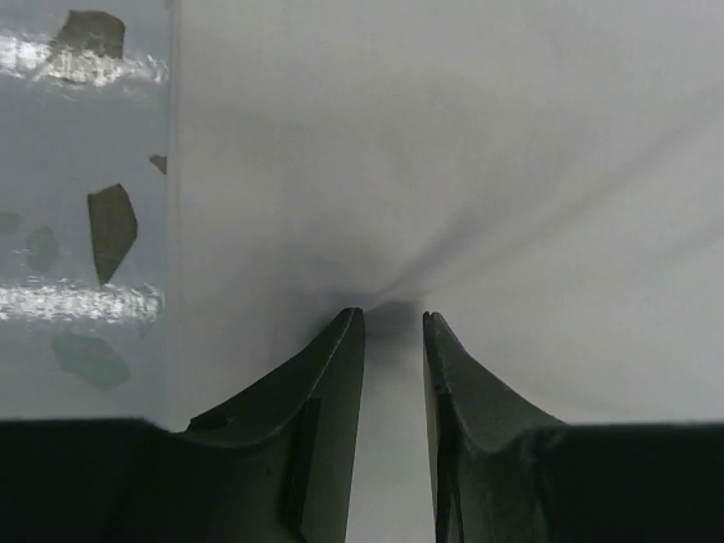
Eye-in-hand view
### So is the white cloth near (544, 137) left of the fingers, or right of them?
right

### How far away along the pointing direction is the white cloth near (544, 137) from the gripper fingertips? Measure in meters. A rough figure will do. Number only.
0.05

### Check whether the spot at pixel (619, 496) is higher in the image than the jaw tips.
no

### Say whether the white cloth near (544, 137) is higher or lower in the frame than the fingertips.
higher

